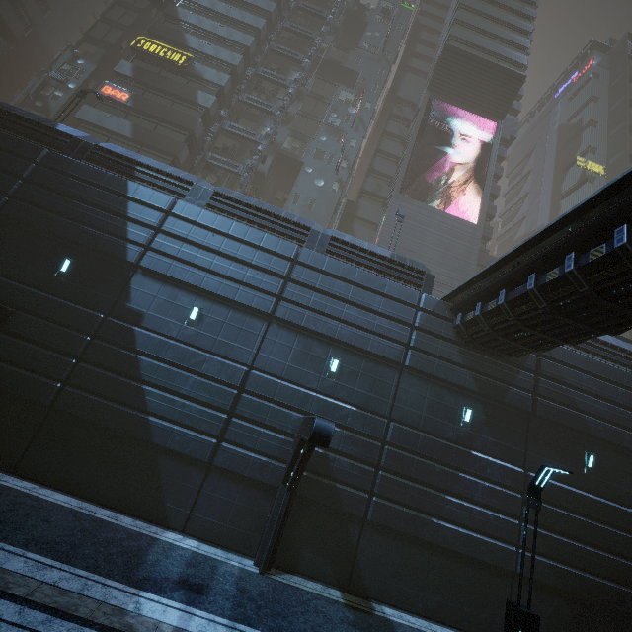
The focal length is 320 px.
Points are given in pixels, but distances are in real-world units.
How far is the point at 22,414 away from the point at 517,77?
159 feet

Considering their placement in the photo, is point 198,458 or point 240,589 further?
point 198,458

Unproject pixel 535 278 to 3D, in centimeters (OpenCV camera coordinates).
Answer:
(684, -115, 984)

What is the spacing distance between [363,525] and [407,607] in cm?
291

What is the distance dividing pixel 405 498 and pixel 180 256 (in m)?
13.2

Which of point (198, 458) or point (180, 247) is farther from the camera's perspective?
point (180, 247)

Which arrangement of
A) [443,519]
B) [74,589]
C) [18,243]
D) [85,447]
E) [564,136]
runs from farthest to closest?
[564,136] > [18,243] > [443,519] > [85,447] > [74,589]

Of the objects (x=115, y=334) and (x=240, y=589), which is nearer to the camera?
(x=240, y=589)

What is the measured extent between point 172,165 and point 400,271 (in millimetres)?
22400

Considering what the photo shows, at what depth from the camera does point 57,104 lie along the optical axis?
27.8m

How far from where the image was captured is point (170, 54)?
2903cm

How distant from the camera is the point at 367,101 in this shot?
3547cm

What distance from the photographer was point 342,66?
120 feet

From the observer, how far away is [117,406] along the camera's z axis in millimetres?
11445

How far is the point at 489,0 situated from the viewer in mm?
37062

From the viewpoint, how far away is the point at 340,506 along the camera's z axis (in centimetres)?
1150

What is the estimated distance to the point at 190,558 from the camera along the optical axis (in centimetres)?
941

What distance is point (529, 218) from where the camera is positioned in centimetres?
5750

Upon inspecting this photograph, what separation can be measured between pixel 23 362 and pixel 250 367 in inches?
317

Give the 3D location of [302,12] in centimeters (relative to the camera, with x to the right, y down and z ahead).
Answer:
(-161, -3667, 3816)

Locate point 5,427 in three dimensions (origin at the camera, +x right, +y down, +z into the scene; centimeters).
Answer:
(-1075, 385, 1094)

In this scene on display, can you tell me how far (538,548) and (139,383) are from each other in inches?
644

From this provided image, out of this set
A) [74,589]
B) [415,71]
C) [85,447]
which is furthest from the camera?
[415,71]
